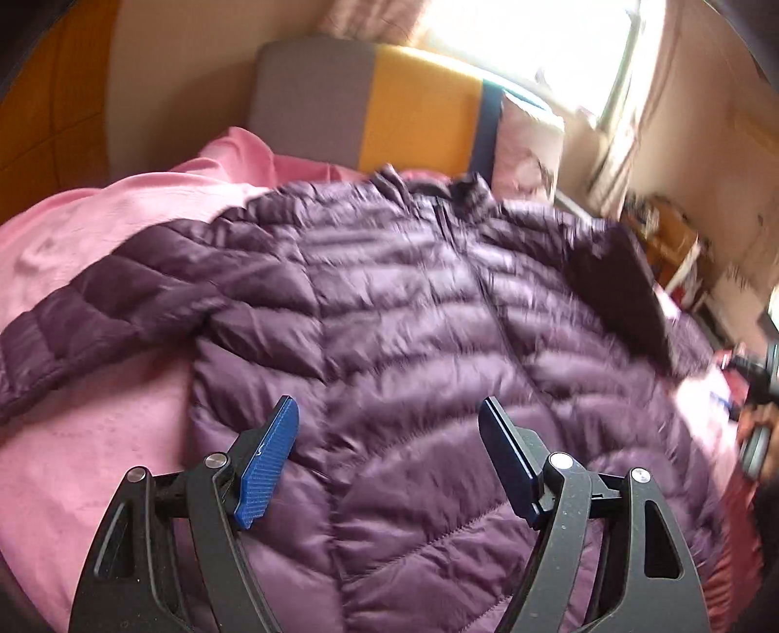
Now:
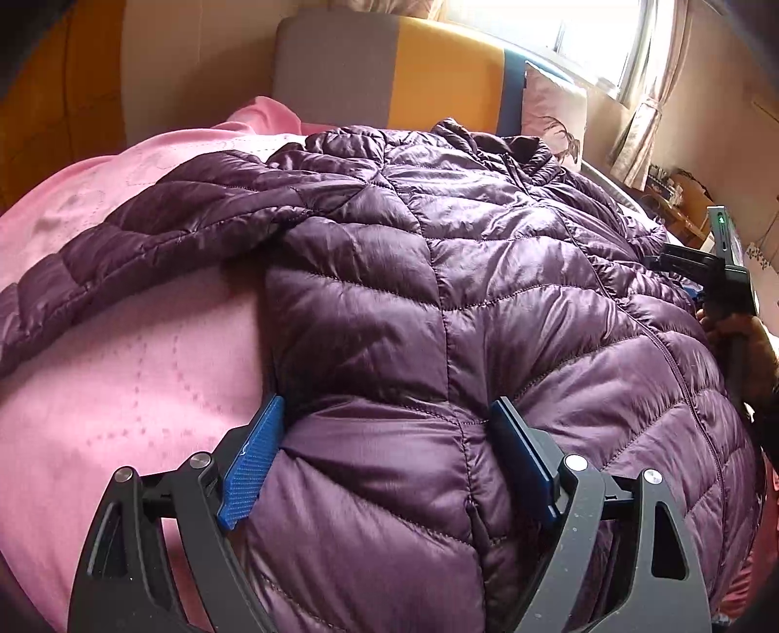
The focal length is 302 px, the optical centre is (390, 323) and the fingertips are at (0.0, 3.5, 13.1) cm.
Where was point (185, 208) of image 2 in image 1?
[132, 295]
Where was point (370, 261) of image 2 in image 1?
[269, 345]
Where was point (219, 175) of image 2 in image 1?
[159, 260]
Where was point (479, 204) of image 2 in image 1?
[386, 270]
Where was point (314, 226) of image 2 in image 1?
[229, 312]
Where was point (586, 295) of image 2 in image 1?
[481, 360]
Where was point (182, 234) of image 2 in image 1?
[128, 328]
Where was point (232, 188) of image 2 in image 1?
[167, 278]
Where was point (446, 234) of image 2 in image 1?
[342, 311]
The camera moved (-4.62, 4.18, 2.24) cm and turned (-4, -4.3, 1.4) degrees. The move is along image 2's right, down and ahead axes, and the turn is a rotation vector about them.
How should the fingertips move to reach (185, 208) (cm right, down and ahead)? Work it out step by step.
Match in image 1: (132, 295)
Lens distortion: too large to triangulate
Estimated depth ≈ 13.9 cm
Right of the camera ≈ -12.2 cm
Down from the camera ≈ -6.9 cm
Offset = (right, down, depth) − fingertips = (-12.2, -6.9, 13.9) − (0.0, 3.5, 13.1) = (-12.2, -10.4, 0.8) cm
If I closed now, would that point be between the fingertips? no
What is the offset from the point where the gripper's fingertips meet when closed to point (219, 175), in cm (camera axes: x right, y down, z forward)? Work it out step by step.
Match in image 1: (159, 260)
Lens distortion: too large to triangulate
Estimated depth ≈ 16.3 cm
Right of the camera ≈ -11.7 cm
Down from the camera ≈ -10.2 cm
Offset = (right, down, depth) − fingertips = (-11.7, -10.2, 16.3) − (0.0, 3.5, 13.1) = (-11.7, -13.7, 3.2) cm
If I closed now, would that point be between the fingertips? no
